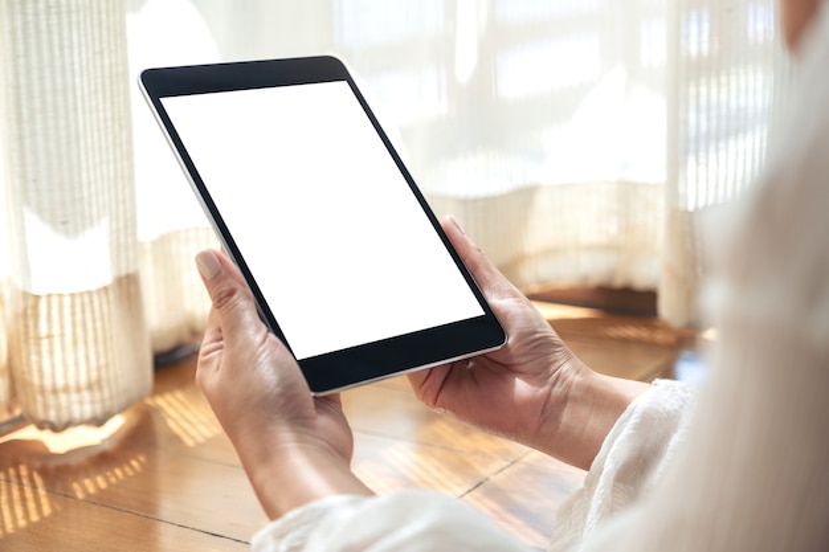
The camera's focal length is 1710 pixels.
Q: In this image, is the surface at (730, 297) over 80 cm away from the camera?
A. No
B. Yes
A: A
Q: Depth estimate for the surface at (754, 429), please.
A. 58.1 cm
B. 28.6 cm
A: A
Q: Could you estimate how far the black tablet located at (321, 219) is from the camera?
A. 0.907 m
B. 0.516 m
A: A
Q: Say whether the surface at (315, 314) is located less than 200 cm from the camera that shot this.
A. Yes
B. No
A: A
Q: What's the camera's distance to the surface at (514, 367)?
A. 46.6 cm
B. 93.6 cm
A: B
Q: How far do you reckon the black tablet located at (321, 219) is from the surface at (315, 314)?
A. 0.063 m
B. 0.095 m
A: A
